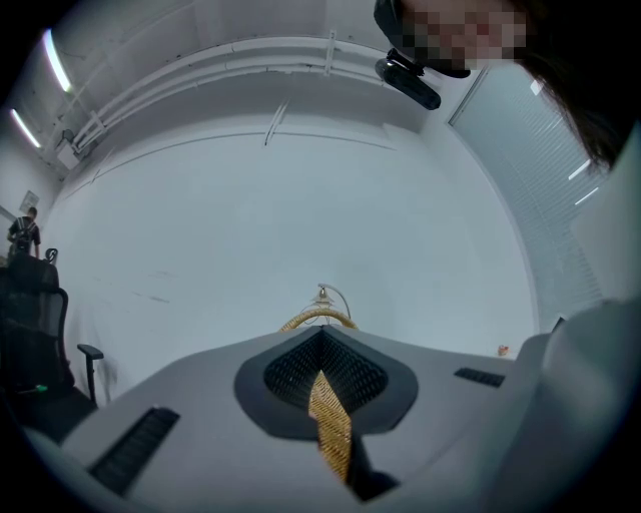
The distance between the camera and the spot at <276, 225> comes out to 23.5 in.
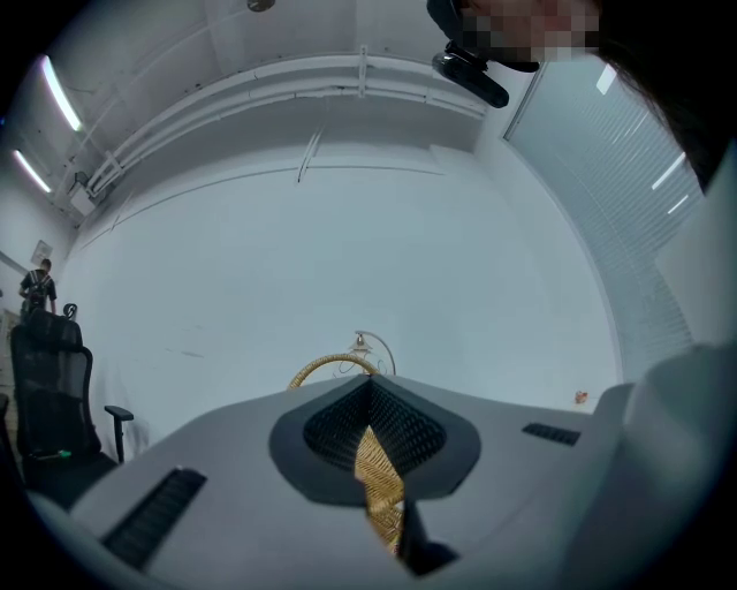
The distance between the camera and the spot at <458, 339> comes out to 22.6 in.
